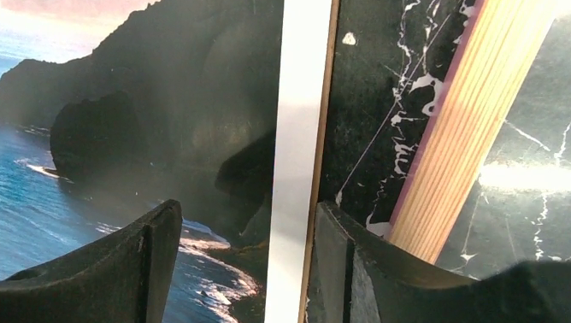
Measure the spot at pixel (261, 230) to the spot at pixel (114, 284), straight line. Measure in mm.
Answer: 91 millimetres
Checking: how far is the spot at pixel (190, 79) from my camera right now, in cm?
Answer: 15 centimetres
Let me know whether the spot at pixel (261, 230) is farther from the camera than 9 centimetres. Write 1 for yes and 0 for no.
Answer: 1
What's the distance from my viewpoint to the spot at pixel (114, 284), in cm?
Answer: 8 centimetres
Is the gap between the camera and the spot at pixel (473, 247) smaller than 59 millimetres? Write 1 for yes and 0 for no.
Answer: 0
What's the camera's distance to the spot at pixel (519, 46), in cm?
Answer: 11 centimetres
